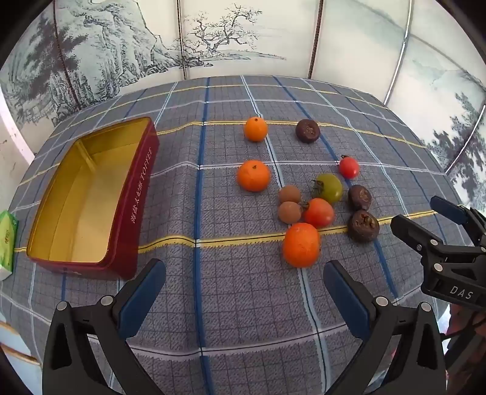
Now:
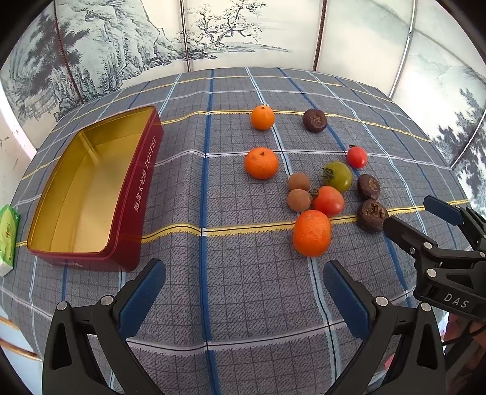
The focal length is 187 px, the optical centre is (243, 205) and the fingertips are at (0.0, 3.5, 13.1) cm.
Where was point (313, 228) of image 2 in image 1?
[302, 240]
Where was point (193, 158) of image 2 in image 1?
[187, 170]
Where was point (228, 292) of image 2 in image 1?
[221, 301]
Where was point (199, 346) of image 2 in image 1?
[193, 352]
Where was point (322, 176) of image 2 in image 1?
[313, 188]
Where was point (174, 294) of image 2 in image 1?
[169, 302]
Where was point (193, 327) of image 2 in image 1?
[188, 334]
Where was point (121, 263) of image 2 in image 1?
[119, 272]
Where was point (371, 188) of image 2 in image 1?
[362, 199]
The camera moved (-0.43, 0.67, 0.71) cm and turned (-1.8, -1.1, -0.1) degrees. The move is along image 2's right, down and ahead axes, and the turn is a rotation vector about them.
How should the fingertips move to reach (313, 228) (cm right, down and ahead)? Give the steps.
Same point in image 1: (302, 240)
Lens distortion: small
Without the rotation = (302, 240) rotated by (1.8, 1.1, 0.1) degrees = (306, 234)
Disparity in x = 306 - 313 = -7 px, too small to triangulate
Depth by eye ≈ 14.3 cm
Right of the camera ≈ 5.7 cm
Down from the camera ≈ 1.8 cm
From the fingertips = (right, down, depth) - fingertips = (5.7, 1.8, 14.3) - (0.0, 3.5, 13.1) = (5.7, -1.7, 1.2) cm
Between the fingers? no
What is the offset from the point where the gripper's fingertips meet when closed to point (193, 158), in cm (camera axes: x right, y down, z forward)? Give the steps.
Same point in image 1: (187, 170)
Lens distortion: small
Without the rotation = (187, 170) rotated by (1.8, 1.1, 0.1) degrees = (191, 164)
Disparity in y = 164 - 158 = 6 px, too small to triangulate
Depth by eye ≈ 22.2 cm
Right of the camera ≈ -6.3 cm
Down from the camera ≈ -5.9 cm
From the fingertips = (right, down, depth) - fingertips = (-6.3, -5.9, 22.2) - (0.0, 3.5, 13.1) = (-6.3, -9.4, 9.1) cm
Between the fingers? no
